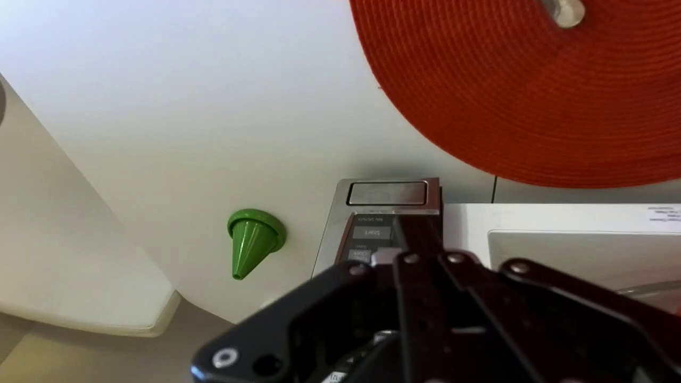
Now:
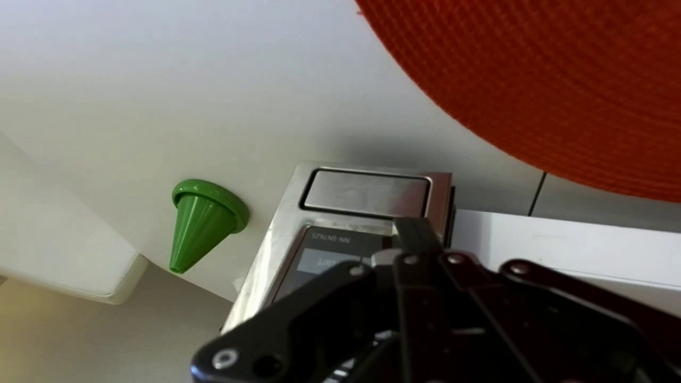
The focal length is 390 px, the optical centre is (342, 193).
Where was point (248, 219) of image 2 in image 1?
[285, 238]
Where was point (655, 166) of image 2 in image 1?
[557, 165]
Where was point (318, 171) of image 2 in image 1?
[354, 184]
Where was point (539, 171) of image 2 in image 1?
[492, 175]
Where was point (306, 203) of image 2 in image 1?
[350, 202]
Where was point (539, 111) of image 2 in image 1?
[485, 137]
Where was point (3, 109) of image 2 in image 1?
[100, 165]
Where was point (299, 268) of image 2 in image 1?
[353, 237]
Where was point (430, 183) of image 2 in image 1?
[426, 184]
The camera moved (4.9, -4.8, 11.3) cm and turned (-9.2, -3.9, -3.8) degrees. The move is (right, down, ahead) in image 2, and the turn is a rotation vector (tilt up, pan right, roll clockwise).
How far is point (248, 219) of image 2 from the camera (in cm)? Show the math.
Match in image 1: (285, 238)
Lens distortion: small
Corrected for the turn = (285, 238) rotated by (9.2, 3.9, 3.8) degrees = (311, 172)
Disparity in x = 311 - 248 = 63 px
Pixels from centre = 311 - 342 = -31 px
Depth = (focal length * move right - pixels from centre * move ahead) / disparity = (390 * 4.9 - (-31) * 11.3) / 63 = (1911 - (-350.3)) / 63 = 2261.3 / 63 = 35.9 cm
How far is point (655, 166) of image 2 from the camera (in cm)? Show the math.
Match in image 1: (557, 165)
Lens distortion: small
Corrected for the turn = (557, 165) rotated by (9.2, 3.9, 3.8) degrees = (602, 115)
Disparity in x = 602 - 655 = -53 px
Pixels from centre = 602 - 342 = 260 px
Depth = (focal length * move right - pixels from centre * move ahead) / disparity = (390 * 4.9 - 260 * 11.3) / (-53) = (1911 - 2938) / (-53) = -1027 / (-53) = 19.4 cm
